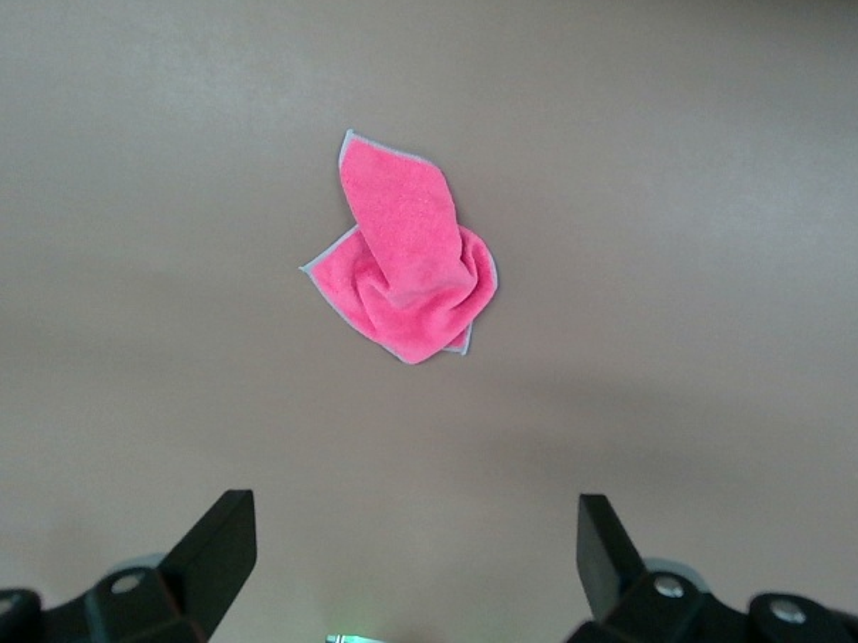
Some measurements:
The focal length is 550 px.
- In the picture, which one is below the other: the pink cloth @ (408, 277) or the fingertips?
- the fingertips
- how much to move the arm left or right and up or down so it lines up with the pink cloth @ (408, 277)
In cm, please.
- 3.6 centimeters left, then 4.1 centimeters up
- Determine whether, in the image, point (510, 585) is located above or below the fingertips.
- below
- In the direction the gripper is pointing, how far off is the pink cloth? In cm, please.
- 40.3 centimeters
